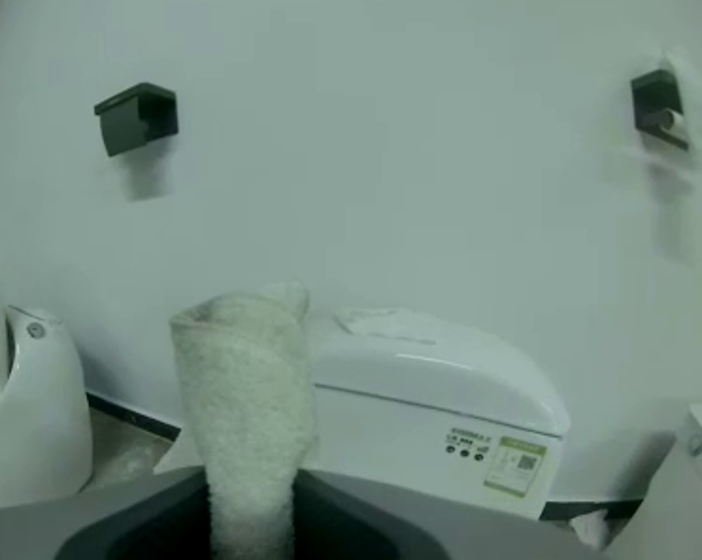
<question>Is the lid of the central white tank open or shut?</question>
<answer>The lid is shut.</answer>
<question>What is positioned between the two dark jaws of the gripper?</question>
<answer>A pale, fluffy towel is between the jaws of the gripper.</answer>
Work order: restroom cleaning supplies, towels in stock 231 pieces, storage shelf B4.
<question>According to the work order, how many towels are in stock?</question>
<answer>231 pieces</answer>
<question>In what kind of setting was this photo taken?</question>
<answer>The photo appears to have been taken in a restroom or a similar space with toilet fixtures.</answer>
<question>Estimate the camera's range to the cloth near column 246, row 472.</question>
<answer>7.2 centimeters</answer>
